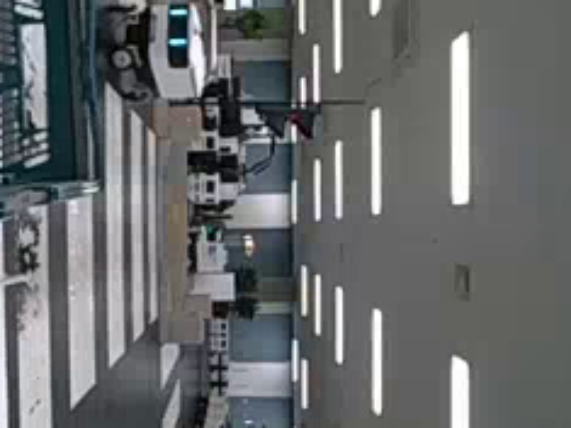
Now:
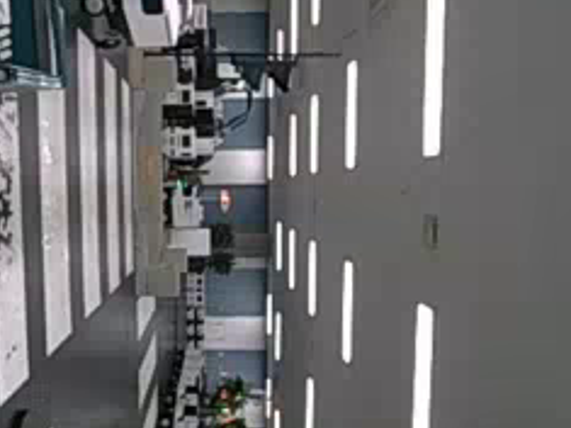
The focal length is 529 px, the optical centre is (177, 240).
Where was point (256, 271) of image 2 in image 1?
[281, 315]
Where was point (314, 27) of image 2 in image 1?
[337, 75]
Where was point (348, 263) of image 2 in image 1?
[377, 311]
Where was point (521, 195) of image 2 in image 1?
[558, 247]
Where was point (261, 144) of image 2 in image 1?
[285, 188]
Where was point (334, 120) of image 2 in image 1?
[358, 166]
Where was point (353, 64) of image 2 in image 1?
[377, 111]
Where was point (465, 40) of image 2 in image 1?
[491, 89]
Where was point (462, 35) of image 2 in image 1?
[489, 85]
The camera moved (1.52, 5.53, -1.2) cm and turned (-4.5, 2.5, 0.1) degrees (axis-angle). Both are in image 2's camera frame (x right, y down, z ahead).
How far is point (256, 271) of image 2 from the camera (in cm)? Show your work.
Same point in image 1: (281, 315)
Lens distortion: small
Without the rotation = (281, 315) rotated by (4.5, -2.5, -0.1) degrees = (257, 272)
Disparity in x = 257 − 256 = 1 px, too small to triangulate
Depth by eye ≈ 1183.3 cm
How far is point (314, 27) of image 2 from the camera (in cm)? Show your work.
Same point in image 1: (337, 75)
Lens distortion: small
Without the rotation = (337, 75) rotated by (4.5, -2.5, -0.1) degrees = (316, 30)
Disparity in y = 30 − 27 = 3 px, too small to triangulate
Depth by eye ≈ 829.8 cm
